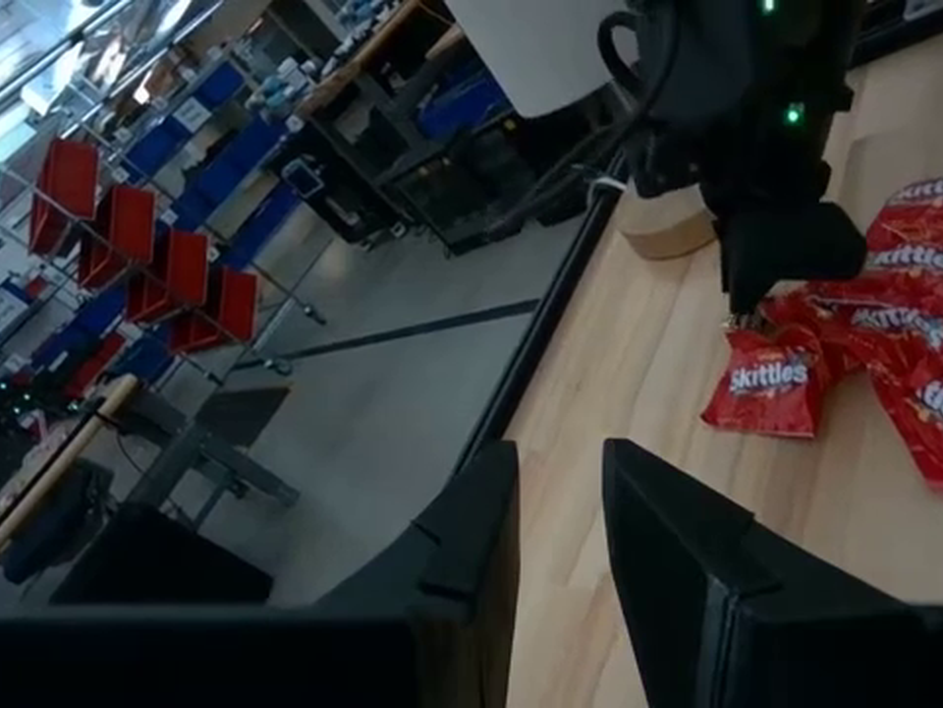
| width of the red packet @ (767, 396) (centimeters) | 6.3 |
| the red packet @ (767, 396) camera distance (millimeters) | 391 |
